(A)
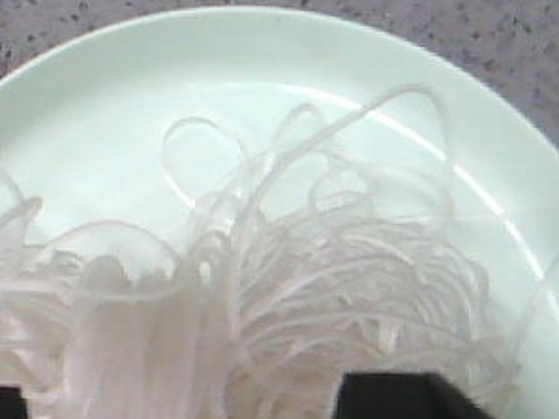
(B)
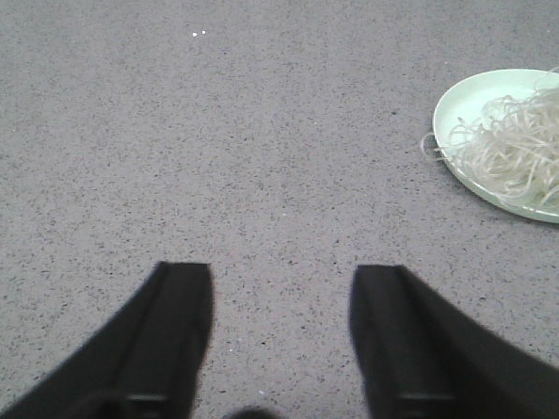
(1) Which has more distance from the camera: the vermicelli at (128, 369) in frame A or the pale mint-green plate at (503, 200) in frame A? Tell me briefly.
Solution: The pale mint-green plate.
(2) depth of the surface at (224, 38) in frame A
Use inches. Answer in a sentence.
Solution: The camera is 9.3 inches from the surface at (224, 38) in frame A.
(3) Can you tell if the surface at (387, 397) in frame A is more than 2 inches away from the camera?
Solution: Yes
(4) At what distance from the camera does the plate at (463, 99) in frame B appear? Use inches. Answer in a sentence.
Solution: I'd estimate 17.3 inches.
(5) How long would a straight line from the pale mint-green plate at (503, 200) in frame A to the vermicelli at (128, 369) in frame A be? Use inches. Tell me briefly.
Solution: Looks like 4.3 inches.
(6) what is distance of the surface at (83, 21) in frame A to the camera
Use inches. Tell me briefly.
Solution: Roughly 10.0 inches.
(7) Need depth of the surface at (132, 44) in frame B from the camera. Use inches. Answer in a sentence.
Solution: The camera is 22.0 inches from the surface at (132, 44) in frame B.
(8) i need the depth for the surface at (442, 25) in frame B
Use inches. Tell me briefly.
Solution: Maybe 21.5 inches.
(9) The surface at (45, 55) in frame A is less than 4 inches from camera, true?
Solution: No
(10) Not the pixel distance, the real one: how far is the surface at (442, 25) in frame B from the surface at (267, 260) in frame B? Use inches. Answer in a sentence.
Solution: My estimate is 15.1 inches.
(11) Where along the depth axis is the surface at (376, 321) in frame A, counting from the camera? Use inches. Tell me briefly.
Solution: Somewhere near 8.6 inches.
